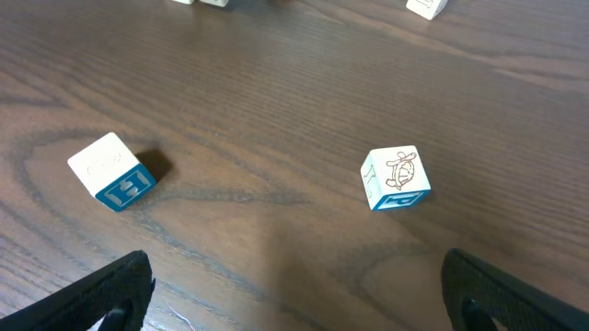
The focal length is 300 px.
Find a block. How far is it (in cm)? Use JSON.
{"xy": [117, 179], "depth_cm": 16.7}
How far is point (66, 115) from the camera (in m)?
0.219
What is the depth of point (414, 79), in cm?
25.0
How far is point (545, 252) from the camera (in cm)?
18.7
